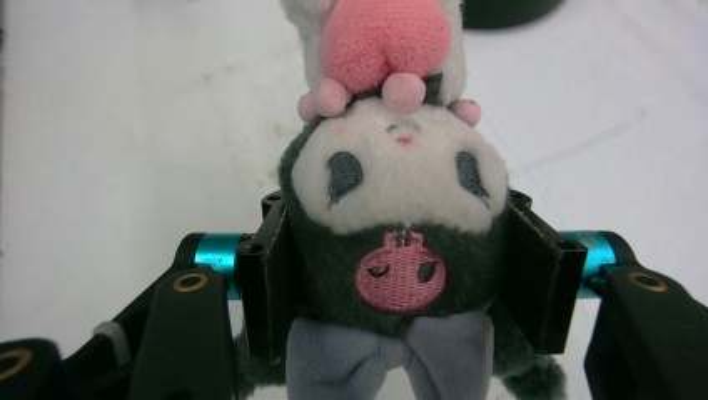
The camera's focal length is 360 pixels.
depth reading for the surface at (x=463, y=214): 63 mm
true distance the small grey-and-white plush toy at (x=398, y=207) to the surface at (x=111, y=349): 54 mm
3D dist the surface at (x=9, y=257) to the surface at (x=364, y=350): 242 mm
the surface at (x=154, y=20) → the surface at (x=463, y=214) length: 317 mm
